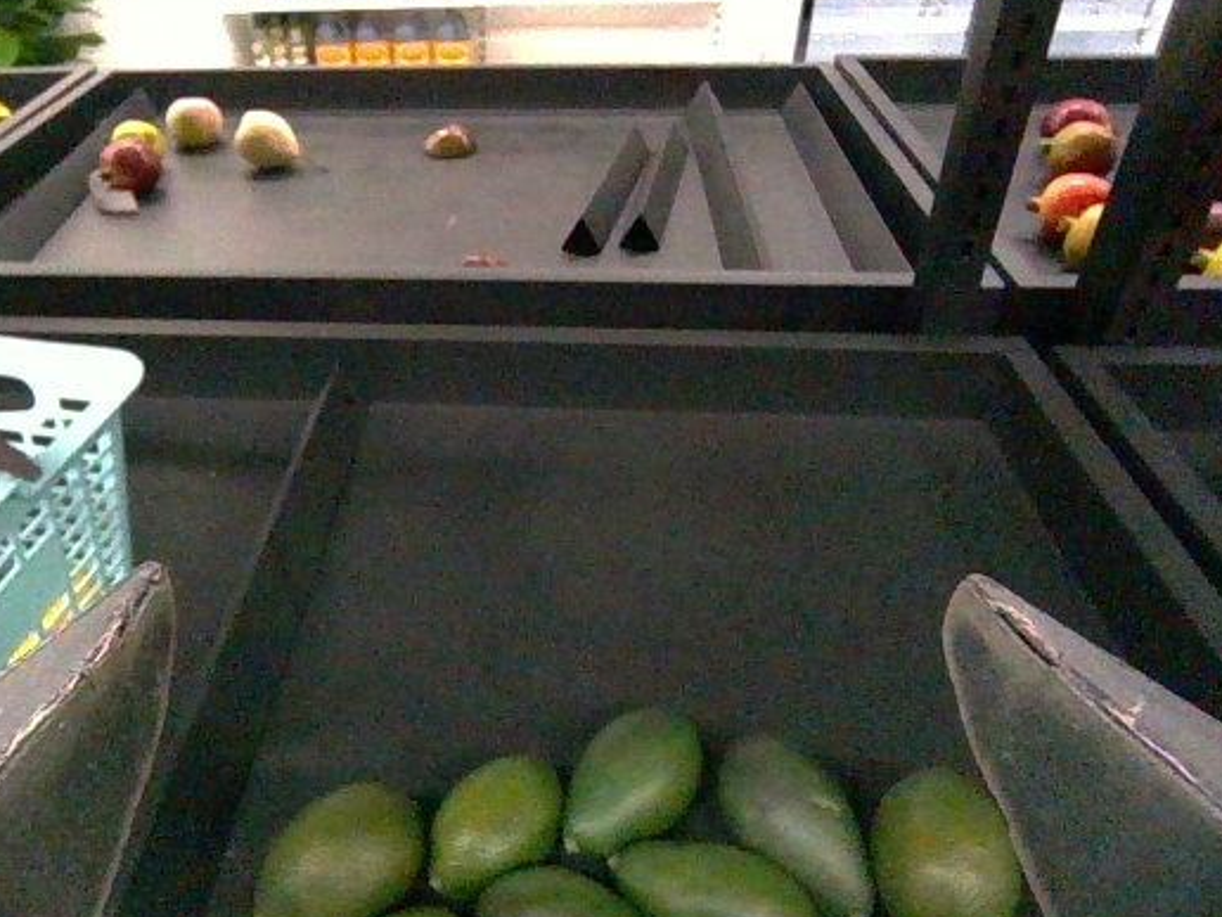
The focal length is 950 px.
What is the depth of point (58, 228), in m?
1.186
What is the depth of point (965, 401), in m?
0.801
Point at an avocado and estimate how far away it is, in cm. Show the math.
Position in the image: (714, 896)
Endpoints: (624, 895), (806, 895)
Span in the image = 806 − 624 = 182 px
Real span ≈ 8.6 cm
Distance = focal length × real span / span in the image = 950 × 8.6 / 182 = 44.9 cm
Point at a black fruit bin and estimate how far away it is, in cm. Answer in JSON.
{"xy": [626, 197], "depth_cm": 121.3}
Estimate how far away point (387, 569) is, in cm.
67.4
